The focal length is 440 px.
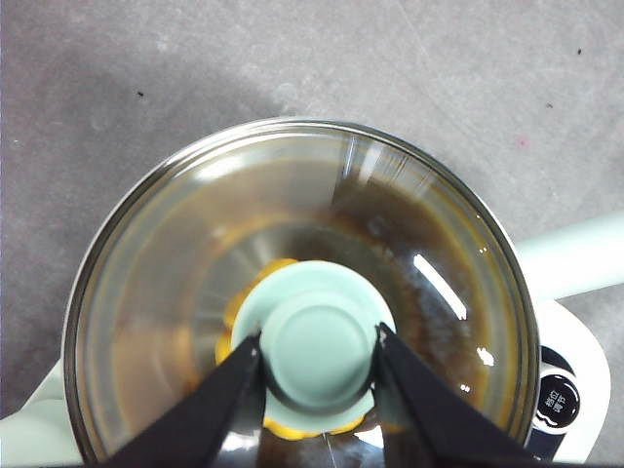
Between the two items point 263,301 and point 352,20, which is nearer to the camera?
point 263,301

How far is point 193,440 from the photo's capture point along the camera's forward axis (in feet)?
0.241

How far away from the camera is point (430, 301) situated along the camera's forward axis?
15.4 centimetres

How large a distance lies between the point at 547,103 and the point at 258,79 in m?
0.213

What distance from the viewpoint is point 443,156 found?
31.8cm

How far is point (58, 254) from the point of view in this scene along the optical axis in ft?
0.944

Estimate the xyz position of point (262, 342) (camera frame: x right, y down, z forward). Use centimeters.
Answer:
(-1.4, 2.6, 10.7)

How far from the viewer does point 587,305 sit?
307mm

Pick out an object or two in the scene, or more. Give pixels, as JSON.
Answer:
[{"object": "glass", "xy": [196, 253]}]

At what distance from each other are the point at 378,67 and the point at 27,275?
276 mm

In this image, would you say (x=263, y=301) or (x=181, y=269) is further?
(x=181, y=269)

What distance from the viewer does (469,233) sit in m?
0.154

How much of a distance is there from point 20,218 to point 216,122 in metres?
0.142

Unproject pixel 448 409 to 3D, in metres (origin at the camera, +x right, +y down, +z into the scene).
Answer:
(0.023, 0.031, 0.080)

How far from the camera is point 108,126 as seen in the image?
302 millimetres

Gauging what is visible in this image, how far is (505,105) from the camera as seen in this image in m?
0.327

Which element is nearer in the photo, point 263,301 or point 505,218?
point 263,301

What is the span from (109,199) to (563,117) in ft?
1.073
